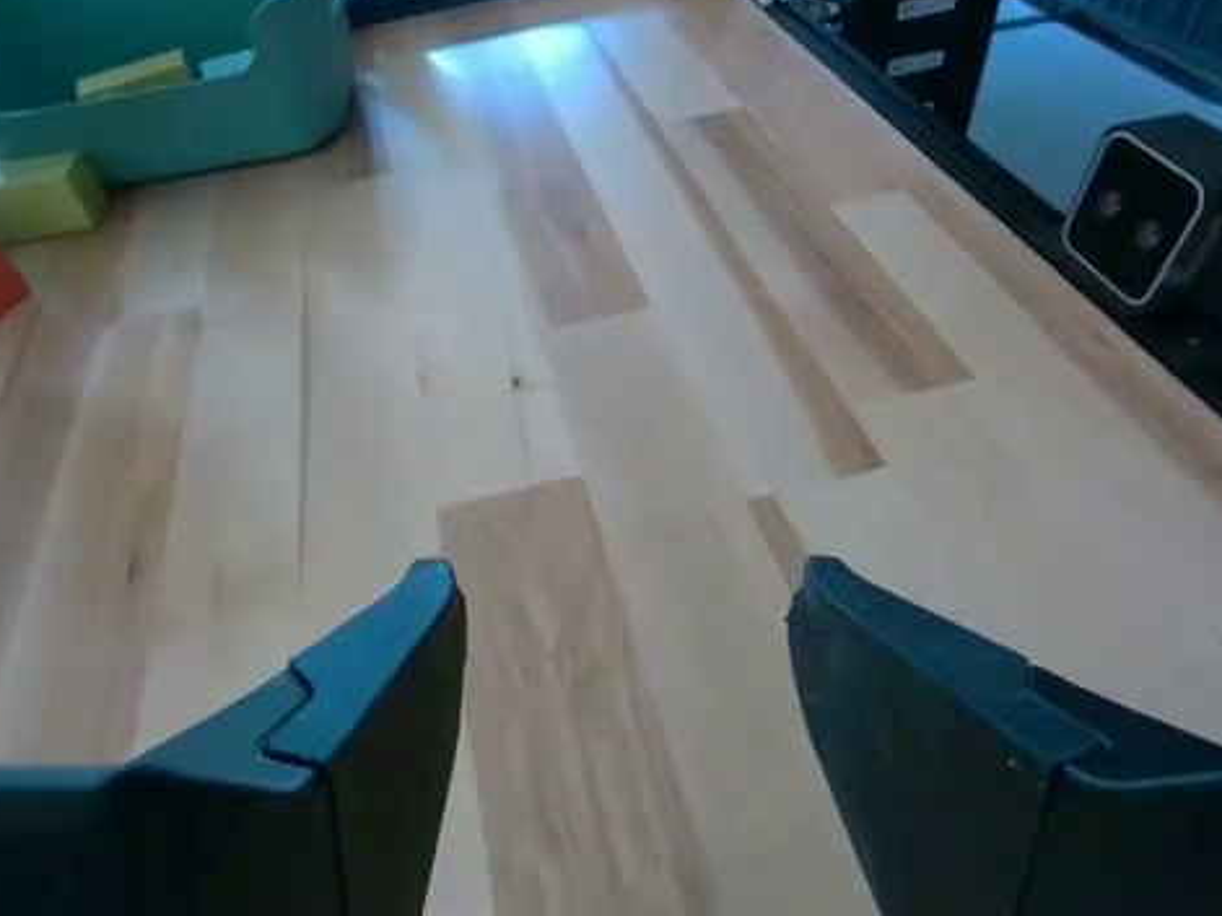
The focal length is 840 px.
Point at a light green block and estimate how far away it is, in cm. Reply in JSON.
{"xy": [35, 198], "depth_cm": 40.5}
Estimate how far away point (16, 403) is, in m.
0.330
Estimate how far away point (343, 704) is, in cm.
6.7
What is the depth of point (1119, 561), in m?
0.221
